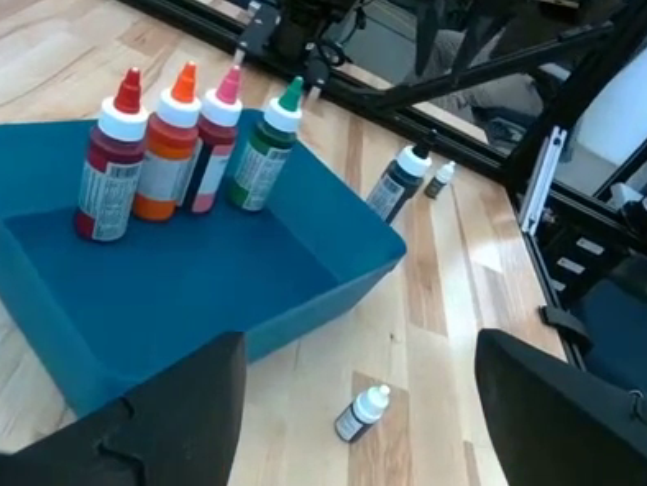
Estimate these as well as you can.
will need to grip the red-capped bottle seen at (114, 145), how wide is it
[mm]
32 millimetres
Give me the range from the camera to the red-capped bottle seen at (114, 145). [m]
0.317 metres
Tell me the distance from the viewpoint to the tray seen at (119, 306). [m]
0.338 metres
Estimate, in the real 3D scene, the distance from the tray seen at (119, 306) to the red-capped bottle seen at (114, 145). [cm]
10.0 centimetres
